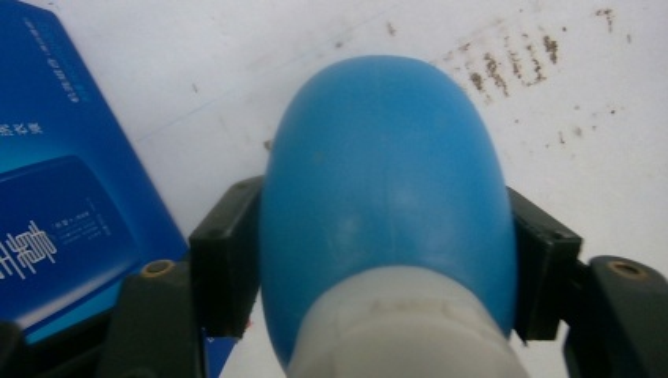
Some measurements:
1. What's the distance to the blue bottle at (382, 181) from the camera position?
7.0 centimeters
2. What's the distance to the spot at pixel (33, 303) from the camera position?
13.3 centimeters
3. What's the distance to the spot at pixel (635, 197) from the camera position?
22.1 centimeters
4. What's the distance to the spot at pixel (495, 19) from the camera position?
19.8 centimeters
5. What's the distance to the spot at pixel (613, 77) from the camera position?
20.3 centimeters
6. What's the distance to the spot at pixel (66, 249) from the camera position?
15.3 centimeters
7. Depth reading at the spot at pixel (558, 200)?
22.4 centimeters
